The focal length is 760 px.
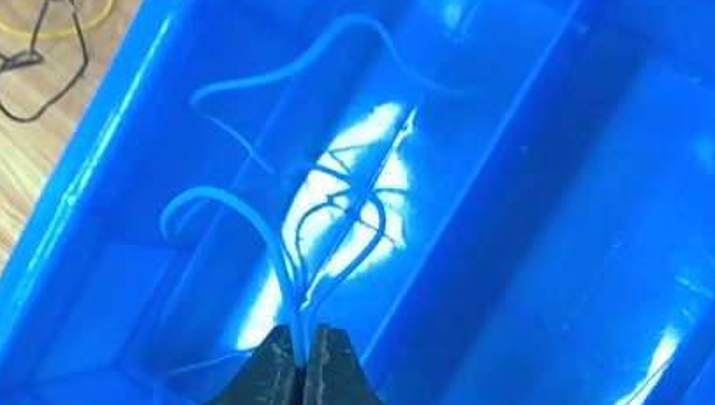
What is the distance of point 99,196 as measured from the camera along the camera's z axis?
0.653 feet

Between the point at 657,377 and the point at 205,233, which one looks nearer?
the point at 657,377

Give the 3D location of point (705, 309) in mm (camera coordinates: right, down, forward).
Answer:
(105, 32, 230)

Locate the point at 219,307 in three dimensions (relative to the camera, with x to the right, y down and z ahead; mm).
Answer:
(-50, 38, 268)

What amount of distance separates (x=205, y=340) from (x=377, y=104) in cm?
10.4

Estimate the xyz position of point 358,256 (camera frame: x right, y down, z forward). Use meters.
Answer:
(0.000, 0.019, 0.258)

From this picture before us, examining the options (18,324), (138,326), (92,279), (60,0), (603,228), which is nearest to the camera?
(18,324)

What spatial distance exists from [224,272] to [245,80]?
0.237ft

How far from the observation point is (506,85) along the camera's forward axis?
0.251 metres

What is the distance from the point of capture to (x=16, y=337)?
198mm

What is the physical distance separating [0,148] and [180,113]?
12.9 cm

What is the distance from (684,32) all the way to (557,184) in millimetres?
59

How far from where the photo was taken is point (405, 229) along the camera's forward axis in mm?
255

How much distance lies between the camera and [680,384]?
22.9cm

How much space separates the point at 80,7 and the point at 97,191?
130 mm

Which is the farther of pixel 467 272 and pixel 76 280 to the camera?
pixel 467 272

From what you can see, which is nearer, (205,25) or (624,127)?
(205,25)

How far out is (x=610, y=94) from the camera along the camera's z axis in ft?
0.794

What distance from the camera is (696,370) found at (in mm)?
229

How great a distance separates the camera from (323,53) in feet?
0.859

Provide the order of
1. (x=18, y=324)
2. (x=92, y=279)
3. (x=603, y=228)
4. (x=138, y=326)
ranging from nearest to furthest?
(x=18, y=324) → (x=92, y=279) → (x=603, y=228) → (x=138, y=326)

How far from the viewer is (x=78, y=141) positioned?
197mm

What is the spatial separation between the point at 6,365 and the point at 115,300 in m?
0.044
